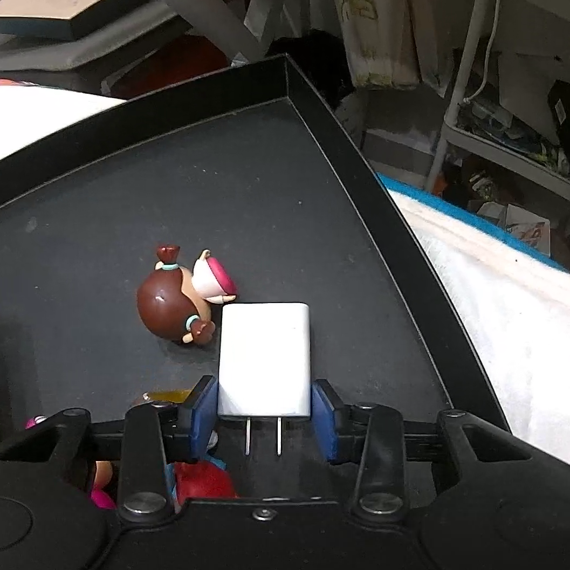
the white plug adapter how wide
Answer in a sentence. The real width of the white plug adapter is roughly 31 millimetres.
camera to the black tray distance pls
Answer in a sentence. The distance from the camera to the black tray is 215 millimetres.
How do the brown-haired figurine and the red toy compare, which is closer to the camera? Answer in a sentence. Checking the brown-haired figurine against the red toy, the one with less depth is the red toy.
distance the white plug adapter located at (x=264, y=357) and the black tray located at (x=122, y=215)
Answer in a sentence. Going straight from the white plug adapter to the black tray covers 130 millimetres.
